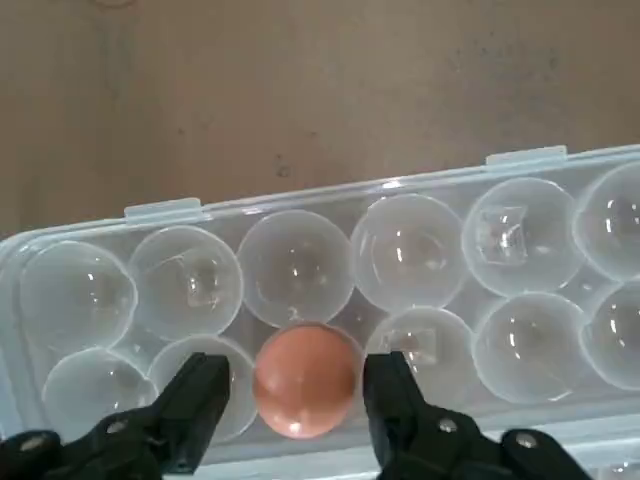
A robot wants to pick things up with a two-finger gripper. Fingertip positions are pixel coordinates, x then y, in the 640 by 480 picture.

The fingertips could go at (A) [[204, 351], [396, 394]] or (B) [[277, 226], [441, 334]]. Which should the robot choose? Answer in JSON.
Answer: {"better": "A", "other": "misses"}

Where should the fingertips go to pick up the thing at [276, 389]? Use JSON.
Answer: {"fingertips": [[233, 354], [383, 376]]}

